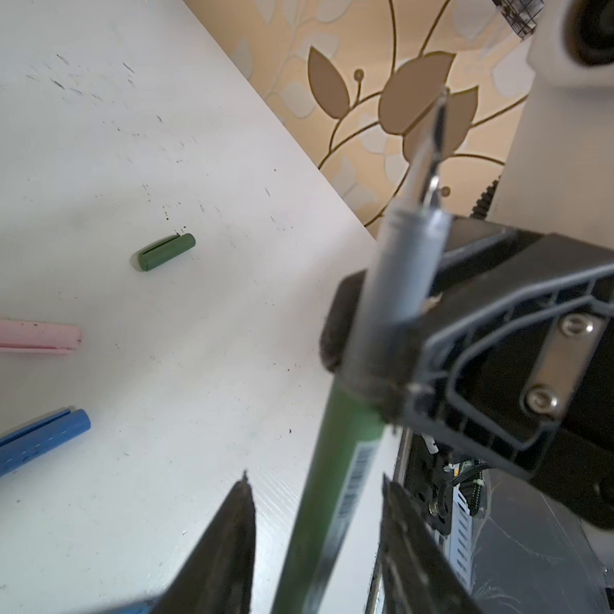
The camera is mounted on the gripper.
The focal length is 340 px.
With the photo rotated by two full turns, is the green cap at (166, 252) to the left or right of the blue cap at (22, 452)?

right

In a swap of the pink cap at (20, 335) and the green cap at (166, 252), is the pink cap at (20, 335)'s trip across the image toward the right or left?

right

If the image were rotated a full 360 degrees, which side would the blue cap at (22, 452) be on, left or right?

left

